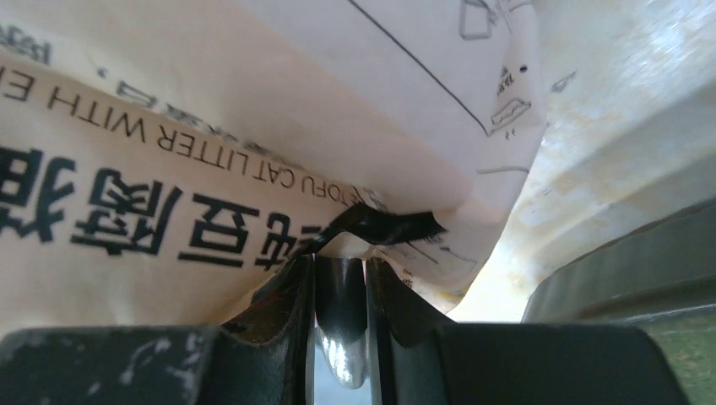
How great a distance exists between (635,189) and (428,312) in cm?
13.6

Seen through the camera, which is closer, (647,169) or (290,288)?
(290,288)

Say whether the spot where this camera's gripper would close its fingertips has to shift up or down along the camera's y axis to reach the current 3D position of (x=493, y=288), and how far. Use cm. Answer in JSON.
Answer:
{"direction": "down", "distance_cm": 3.7}

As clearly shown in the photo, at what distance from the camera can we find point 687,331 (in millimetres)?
110

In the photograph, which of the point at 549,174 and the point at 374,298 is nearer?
the point at 374,298

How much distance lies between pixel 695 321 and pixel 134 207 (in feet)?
0.525

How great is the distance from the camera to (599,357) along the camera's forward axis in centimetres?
3.2

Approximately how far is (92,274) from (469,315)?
26.3cm

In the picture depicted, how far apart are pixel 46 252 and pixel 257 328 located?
0.163 ft

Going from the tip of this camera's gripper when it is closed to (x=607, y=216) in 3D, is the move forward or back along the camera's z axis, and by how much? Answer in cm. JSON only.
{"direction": "forward", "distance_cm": 2.6}

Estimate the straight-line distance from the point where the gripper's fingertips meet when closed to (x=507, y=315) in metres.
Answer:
0.172

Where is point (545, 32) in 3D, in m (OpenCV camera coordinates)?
(0.069, -0.064, 0.134)

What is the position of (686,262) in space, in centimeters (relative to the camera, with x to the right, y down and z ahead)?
(11.4, 2.0, 12.5)

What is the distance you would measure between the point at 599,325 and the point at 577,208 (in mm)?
169

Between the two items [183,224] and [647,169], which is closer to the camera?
[183,224]

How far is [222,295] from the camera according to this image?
0.098 metres

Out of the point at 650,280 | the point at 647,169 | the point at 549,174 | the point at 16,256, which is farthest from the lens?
the point at 549,174

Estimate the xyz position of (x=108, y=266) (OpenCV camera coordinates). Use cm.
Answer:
(-5.9, 1.4, 8.5)

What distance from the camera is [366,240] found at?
0.118 m

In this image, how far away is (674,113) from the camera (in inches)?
5.28

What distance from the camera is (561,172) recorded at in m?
0.170

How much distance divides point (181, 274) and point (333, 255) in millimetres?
46

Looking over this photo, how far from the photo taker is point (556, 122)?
0.507 ft

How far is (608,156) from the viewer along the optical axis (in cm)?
15.5

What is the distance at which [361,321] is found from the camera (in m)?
0.122

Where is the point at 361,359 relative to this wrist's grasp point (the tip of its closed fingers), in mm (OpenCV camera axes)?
(5, 31, -27)

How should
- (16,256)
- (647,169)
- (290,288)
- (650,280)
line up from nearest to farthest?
(16,256) → (290,288) → (650,280) → (647,169)
